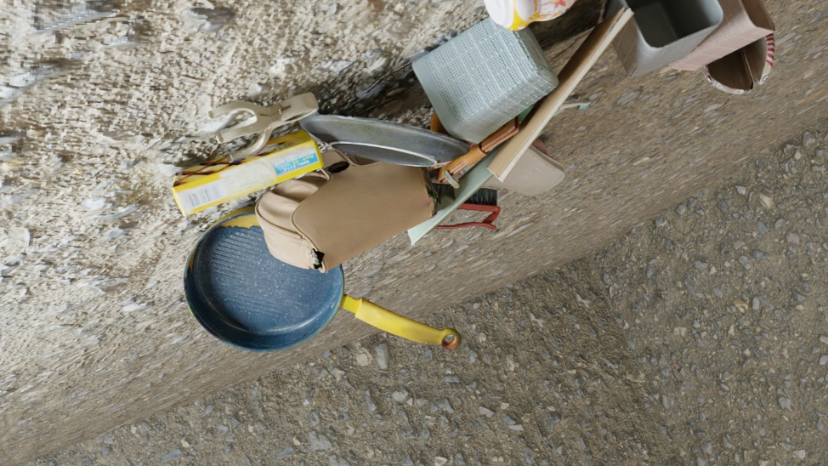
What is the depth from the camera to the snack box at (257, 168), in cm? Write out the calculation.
Edge pixels: (174, 196), (319, 147)
Actual size across the line of sight ≈ 15.2 cm
Size in pixels = sqrt((319 - 174)^2 + (196 - 147)^2) = 153 px
Focal length ≈ 780 px
Distance = focal length * actual size / size in pixels = 780 * 15.2 / 153 = 77.5 cm
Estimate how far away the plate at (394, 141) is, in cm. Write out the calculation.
Edge pixels: (299, 124), (466, 152)
Actual size across the line of sight ≈ 17.5 cm
Size in pixels = sqrt((466 - 299)^2 + (152 - 124)^2) = 169 px
Distance = focal length * actual size / size in pixels = 780 * 17.5 / 169 = 80.8 cm
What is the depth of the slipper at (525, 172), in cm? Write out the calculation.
Edge pixels: (462, 185), (546, 154)
Actual size across the line of sight ≈ 14.1 cm
Size in pixels = sqrt((546 - 462)^2 + (185 - 154)^2) = 90 px
Distance = focal length * actual size / size in pixels = 780 * 14.1 / 90 = 122.2 cm
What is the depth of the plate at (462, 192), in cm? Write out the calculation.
Edge pixels: (407, 236), (501, 147)
Actual size across the line of sight ≈ 17.0 cm
Size in pixels = sqrt((501 - 407)^2 + (236 - 147)^2) = 129 px
Distance = focal length * actual size / size in pixels = 780 * 17.0 / 129 = 102.8 cm
